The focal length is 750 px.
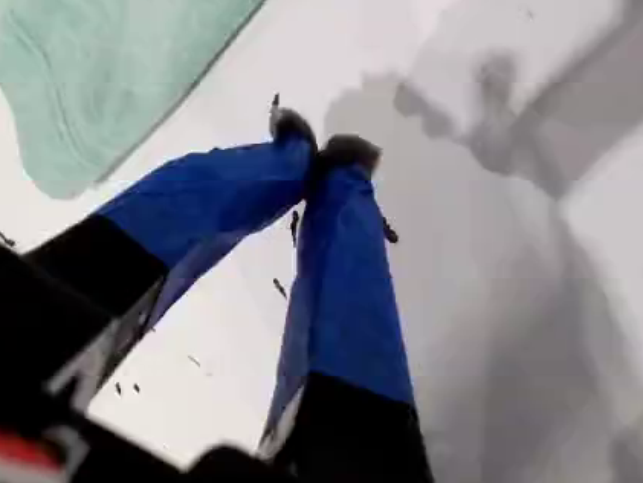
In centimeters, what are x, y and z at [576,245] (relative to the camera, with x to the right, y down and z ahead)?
(5.7, 0.1, 16.9)

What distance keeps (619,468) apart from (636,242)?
0.054 metres

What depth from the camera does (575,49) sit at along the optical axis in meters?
0.159

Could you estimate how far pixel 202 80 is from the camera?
0.704 ft

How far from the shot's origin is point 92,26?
22.8cm

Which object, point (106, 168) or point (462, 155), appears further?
point (106, 168)

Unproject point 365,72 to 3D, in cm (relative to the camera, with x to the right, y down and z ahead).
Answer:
(1.1, -4.2, 18.6)

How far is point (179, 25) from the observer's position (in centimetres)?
21.0

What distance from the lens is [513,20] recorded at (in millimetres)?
164

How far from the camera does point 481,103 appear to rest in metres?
0.172

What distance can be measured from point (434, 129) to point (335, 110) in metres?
0.028

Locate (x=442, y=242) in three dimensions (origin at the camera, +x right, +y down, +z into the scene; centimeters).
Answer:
(3.0, 0.0, 18.6)

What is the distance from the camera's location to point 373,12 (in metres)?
0.182

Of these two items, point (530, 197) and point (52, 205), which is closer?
point (530, 197)

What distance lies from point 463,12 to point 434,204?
0.148 feet

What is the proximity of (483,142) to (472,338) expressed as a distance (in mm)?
49

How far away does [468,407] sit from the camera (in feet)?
0.634

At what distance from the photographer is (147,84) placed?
0.222m

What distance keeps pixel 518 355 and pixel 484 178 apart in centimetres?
4.4
